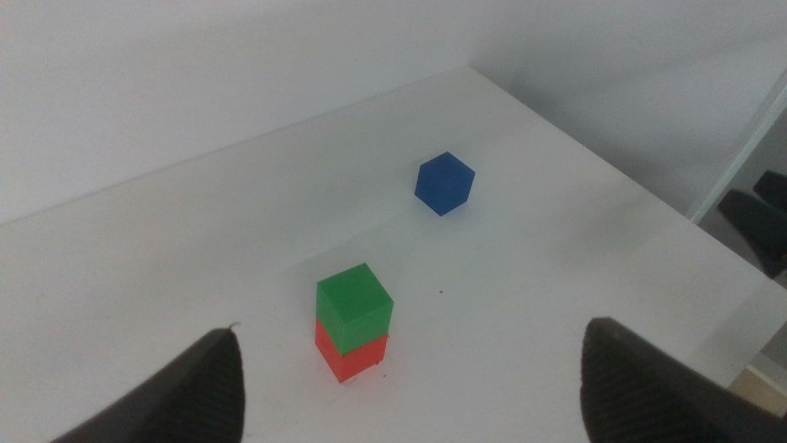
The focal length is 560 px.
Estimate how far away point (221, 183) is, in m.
0.694
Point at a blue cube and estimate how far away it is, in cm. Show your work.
Location: (446, 176)
Endpoints: (423, 164), (465, 201)
Apparent span = √((465 − 423)² + (201 − 164)²) = 56 px
Physical span ≈ 7.3 cm
Distance from the camera = focal length × physical span / apparent span = 560 × 7.3 / 56 = 73.0 cm
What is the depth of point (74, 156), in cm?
61.2
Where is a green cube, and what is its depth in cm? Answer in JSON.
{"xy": [353, 299], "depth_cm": 47.3}
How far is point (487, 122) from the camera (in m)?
0.838
